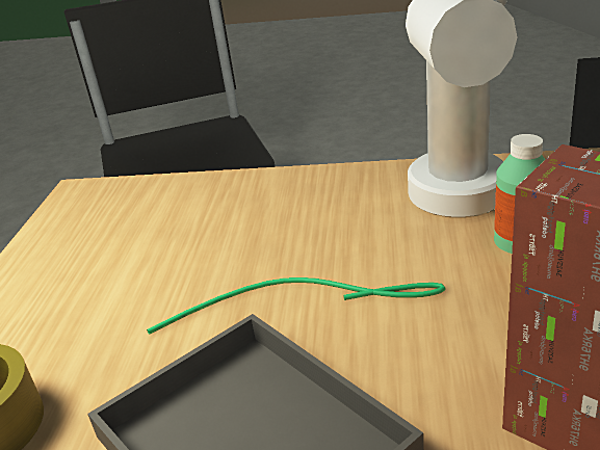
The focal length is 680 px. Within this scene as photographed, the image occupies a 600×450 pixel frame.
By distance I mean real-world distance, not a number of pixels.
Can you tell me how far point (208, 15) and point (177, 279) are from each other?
141.8 cm

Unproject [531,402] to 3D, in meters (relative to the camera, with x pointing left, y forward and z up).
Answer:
(-0.161, 0.462, -0.124)

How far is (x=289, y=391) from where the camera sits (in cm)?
55.3

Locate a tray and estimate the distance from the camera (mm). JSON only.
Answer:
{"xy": [254, 415], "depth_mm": 536}

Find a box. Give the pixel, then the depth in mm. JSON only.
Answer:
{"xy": [582, 297], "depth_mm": 394}

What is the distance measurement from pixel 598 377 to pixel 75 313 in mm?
491

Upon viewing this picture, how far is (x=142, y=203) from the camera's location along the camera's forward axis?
0.870 metres

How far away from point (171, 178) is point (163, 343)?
0.342 metres

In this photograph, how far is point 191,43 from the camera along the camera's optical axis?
6.526ft

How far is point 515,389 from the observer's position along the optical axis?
0.467m

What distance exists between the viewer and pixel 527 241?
402 mm

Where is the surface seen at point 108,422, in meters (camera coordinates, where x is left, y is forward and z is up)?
(0.148, 0.538, -0.153)

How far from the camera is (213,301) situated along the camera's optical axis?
66.8 cm

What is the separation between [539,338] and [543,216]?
9.1 cm

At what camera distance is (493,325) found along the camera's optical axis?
0.593 m

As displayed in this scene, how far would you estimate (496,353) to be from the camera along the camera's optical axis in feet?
1.846
